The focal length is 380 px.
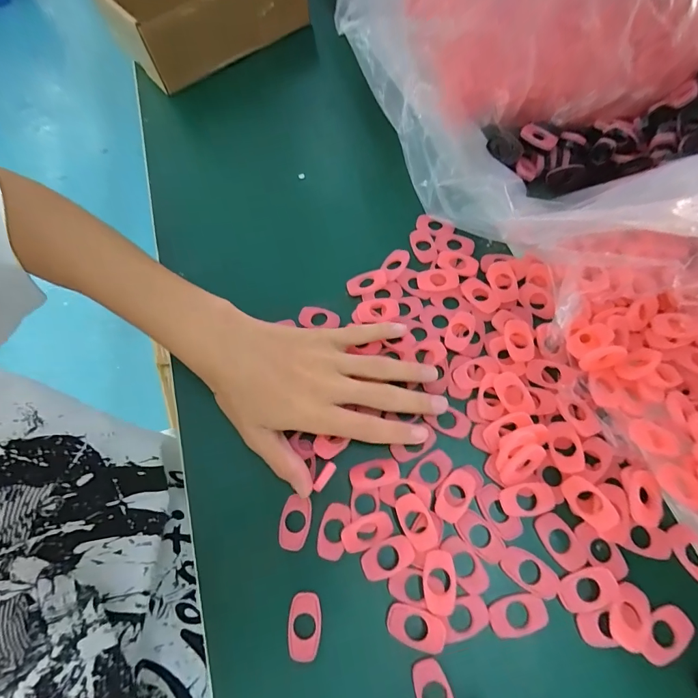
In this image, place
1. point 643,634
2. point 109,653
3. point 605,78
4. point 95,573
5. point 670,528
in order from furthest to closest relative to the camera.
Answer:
point 605,78
point 95,573
point 109,653
point 670,528
point 643,634

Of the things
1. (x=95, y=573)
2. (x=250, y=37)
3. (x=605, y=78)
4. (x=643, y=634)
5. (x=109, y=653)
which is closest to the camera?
(x=643, y=634)

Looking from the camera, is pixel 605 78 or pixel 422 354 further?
pixel 605 78

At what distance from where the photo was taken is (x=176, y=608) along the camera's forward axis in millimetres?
341

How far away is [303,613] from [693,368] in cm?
31.0

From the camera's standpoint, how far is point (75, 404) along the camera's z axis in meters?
0.29

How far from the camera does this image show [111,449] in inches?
12.08

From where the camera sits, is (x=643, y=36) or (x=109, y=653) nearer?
(x=109, y=653)

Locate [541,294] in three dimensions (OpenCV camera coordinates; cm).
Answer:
(14.8, -4.2, 29.4)

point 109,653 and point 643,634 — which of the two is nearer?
point 643,634

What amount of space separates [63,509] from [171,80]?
563 mm

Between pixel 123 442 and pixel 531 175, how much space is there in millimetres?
428

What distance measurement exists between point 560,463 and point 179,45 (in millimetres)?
601

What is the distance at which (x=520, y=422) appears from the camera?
0.25 meters

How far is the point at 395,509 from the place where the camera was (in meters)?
0.24

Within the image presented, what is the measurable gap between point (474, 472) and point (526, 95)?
34.1 cm

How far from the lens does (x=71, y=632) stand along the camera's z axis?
25.9cm

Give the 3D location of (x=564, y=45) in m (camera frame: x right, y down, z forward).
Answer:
(0.189, -0.266, 0.334)

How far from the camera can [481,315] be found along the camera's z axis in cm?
29.5

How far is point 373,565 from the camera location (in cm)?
23.2

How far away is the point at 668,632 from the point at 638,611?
0.058 feet

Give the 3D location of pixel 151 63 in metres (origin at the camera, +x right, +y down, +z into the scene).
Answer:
(-0.217, -0.314, 0.419)

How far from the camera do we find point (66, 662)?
9.63 inches
